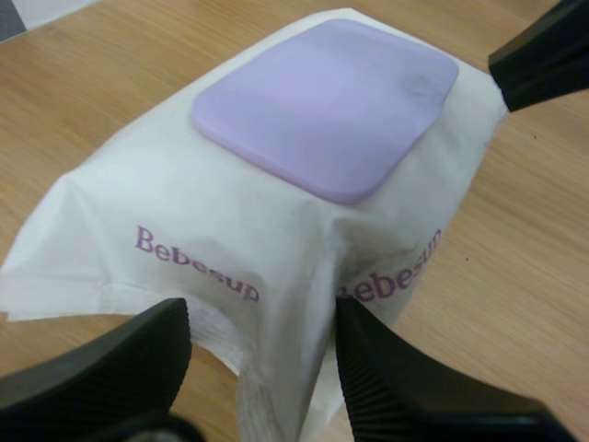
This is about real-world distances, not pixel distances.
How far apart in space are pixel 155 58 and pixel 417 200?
0.688 feet

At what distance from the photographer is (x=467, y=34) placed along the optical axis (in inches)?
13.08

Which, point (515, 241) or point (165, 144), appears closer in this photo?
point (165, 144)

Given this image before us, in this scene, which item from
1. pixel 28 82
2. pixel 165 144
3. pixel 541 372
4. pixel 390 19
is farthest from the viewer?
pixel 390 19

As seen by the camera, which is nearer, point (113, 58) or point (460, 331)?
point (460, 331)

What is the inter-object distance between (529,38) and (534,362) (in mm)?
159

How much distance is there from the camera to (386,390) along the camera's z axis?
6.3cm

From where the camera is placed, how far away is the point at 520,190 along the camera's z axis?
0.238 meters

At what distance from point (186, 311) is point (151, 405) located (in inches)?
1.08

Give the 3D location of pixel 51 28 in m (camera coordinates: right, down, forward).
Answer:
(-0.163, -0.126, 0.232)

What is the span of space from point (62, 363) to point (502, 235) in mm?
224

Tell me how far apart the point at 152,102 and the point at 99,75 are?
0.126ft

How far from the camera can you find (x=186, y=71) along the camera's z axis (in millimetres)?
236

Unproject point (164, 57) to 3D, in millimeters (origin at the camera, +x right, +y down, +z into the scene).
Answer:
(-92, -109, 239)

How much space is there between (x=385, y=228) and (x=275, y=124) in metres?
0.043

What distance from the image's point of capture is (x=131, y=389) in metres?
0.080

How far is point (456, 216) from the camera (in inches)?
8.52

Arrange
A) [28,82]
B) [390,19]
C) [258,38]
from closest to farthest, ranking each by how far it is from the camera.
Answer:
[28,82] < [258,38] < [390,19]

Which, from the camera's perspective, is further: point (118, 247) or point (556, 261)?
point (556, 261)

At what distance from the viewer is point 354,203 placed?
0.098 meters

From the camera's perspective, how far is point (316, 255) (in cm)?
9.5

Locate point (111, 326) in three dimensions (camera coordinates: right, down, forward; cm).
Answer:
(-7.8, 4.4, 14.7)

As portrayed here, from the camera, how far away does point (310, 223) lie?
0.311ft
